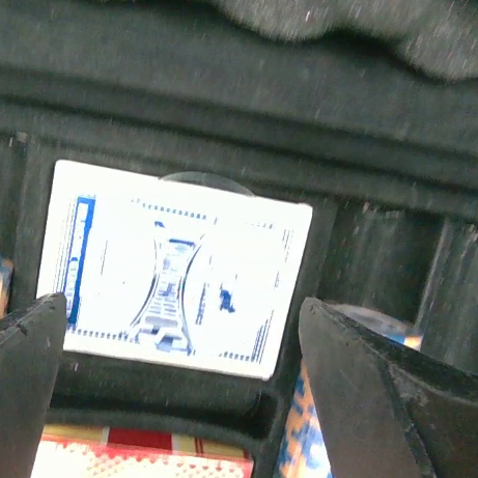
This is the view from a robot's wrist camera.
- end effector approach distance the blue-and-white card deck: 0.017m
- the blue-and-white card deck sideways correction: 0.003m to the left
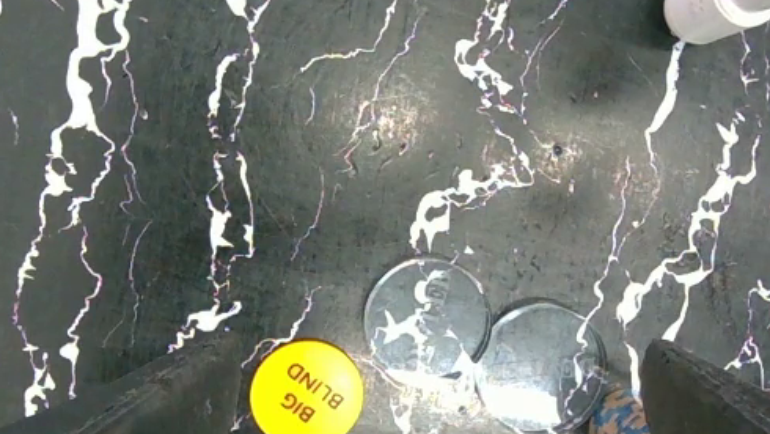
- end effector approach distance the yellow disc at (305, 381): 0.071m
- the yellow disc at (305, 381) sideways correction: 0.060m to the left
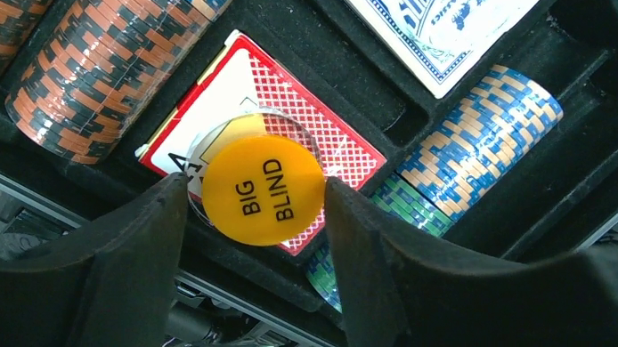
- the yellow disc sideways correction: 0.003m to the right
